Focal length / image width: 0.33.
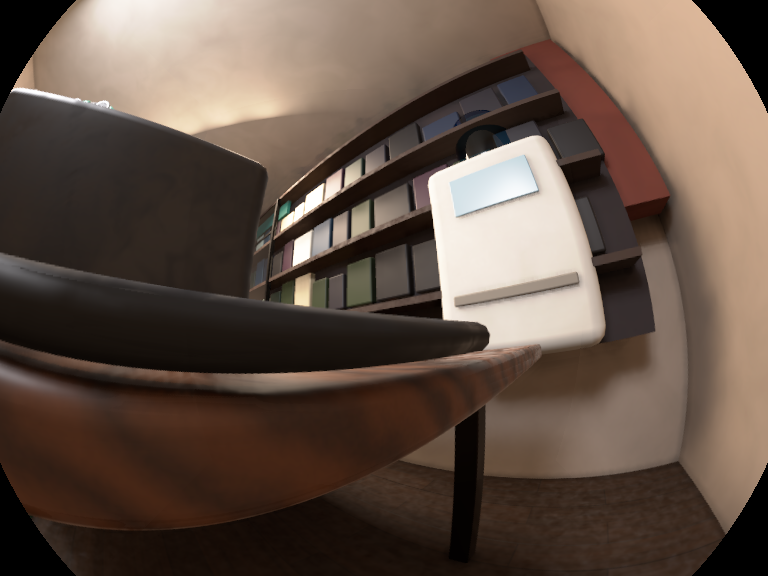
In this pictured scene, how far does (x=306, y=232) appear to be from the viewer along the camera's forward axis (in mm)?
2042

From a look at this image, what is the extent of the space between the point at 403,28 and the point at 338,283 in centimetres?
176.3

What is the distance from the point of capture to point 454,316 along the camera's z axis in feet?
2.939

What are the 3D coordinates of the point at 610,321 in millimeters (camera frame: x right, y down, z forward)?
(811, 120, 650)

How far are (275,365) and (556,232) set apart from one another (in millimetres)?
893

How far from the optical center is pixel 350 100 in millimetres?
1617

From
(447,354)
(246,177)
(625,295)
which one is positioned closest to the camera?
(447,354)

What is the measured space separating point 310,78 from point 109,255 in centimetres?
200.3

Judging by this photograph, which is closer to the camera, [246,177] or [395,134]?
[246,177]

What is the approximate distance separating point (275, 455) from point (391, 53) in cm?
201.0

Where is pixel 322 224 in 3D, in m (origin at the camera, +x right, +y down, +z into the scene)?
(-0.458, -0.472, 1.815)

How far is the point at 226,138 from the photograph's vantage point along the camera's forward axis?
5.800ft

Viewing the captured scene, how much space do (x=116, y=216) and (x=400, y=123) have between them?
176.3cm

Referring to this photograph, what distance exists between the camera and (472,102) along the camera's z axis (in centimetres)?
112.4

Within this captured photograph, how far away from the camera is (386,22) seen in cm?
96.6

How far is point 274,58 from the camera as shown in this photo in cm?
113.1

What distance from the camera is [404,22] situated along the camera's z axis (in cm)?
96.4

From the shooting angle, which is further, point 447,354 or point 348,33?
point 348,33

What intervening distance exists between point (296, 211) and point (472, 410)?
2322 mm

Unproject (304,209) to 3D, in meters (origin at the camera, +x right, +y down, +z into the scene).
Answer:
(-0.702, -0.693, 2.100)

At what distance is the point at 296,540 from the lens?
1.863 ft

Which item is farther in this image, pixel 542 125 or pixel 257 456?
pixel 542 125

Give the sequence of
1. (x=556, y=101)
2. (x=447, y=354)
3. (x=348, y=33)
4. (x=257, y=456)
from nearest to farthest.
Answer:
(x=257, y=456)
(x=447, y=354)
(x=556, y=101)
(x=348, y=33)
